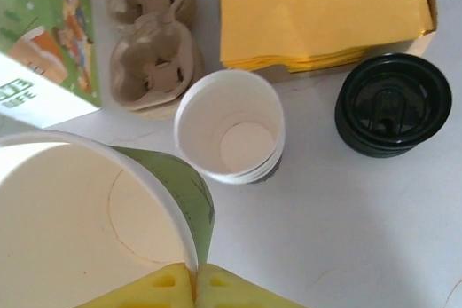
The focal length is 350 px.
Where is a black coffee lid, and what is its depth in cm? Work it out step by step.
Pixel: (395, 98)
Endpoints: (365, 60), (416, 145)
Apparent span = √((416 − 365)² + (145 − 60)²) = 99 px
True span ≈ 9.0 cm
Distance from the camera = focal length × true span ÷ apparent span = 350 × 9.0 ÷ 99 = 31.8 cm
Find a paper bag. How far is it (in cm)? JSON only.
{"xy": [0, 35], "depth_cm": 35.6}
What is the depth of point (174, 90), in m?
0.383
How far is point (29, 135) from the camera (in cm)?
9.1
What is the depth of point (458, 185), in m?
0.347
